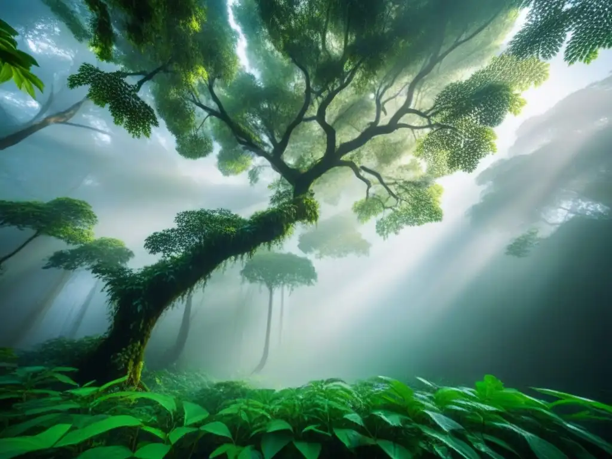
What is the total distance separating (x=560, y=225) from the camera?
19.4m

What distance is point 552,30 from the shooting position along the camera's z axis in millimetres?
4805

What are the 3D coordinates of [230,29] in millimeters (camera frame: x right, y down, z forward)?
(-2342, -6243, 7453)

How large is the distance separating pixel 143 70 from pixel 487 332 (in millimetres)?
25233

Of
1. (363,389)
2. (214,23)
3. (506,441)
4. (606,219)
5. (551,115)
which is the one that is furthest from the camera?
(551,115)

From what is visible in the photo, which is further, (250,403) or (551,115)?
(551,115)

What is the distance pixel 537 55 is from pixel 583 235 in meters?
20.2

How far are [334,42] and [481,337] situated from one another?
21.5 metres

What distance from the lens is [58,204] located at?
10266 mm

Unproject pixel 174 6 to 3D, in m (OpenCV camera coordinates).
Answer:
(-2.48, -4.20, 4.50)

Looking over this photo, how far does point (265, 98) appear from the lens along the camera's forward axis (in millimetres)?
8328

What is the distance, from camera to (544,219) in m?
23.0

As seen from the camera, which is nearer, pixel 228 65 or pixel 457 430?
pixel 457 430

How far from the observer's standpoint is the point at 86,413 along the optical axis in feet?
6.15

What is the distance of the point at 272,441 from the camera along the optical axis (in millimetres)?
1648

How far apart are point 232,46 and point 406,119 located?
809 cm

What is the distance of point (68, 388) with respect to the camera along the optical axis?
13.3 feet

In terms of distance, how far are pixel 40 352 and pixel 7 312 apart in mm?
26908

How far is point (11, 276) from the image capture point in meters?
23.2

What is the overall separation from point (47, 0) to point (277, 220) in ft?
33.0

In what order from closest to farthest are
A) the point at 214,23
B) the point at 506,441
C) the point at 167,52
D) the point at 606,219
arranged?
the point at 506,441
the point at 167,52
the point at 214,23
the point at 606,219

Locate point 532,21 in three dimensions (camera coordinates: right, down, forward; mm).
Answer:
(4746, -4370, 5008)
